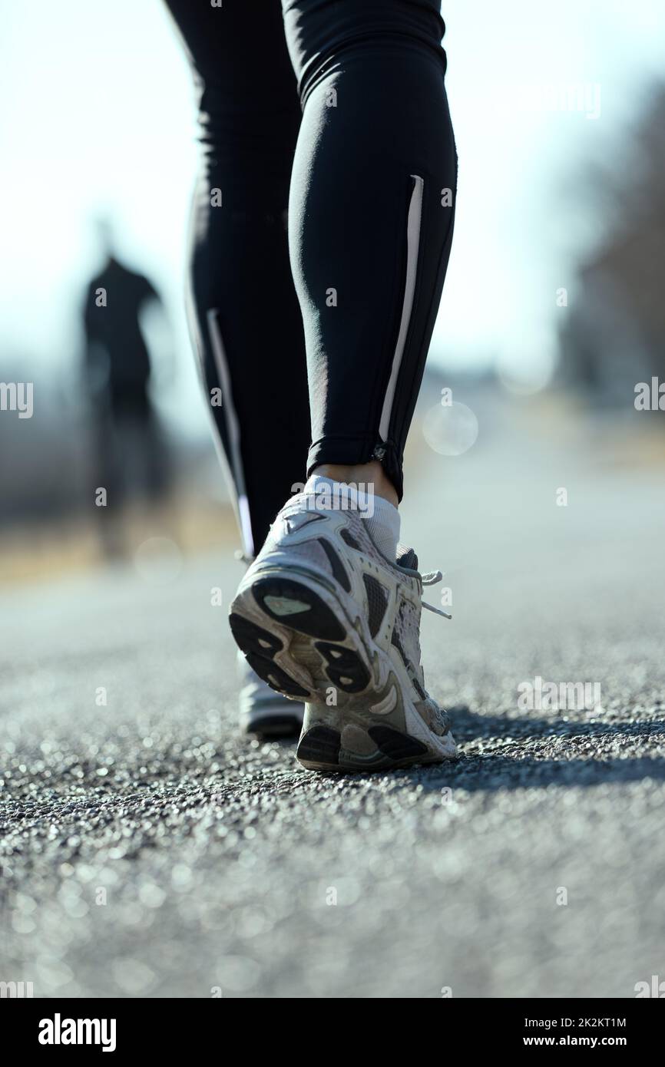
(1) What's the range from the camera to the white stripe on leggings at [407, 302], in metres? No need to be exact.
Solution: Around 1.2 metres
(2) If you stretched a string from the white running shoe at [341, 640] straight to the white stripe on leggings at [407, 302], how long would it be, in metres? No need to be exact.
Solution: Around 0.3 metres
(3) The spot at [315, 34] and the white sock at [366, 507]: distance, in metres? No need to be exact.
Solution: Around 0.4 metres
